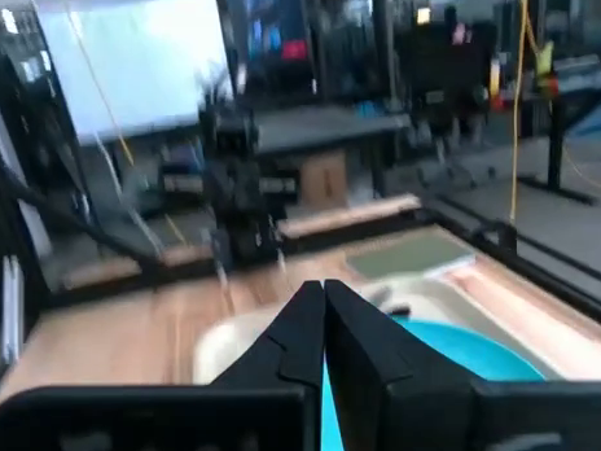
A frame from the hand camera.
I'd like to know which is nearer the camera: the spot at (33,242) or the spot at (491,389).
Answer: spot at (491,389)
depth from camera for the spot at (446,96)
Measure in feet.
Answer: 8.0
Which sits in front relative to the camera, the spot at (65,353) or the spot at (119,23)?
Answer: spot at (65,353)
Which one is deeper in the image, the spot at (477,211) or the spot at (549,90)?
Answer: spot at (477,211)
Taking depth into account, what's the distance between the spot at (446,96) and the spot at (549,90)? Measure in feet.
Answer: 2.5
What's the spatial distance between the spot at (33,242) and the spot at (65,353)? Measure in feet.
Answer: 0.7
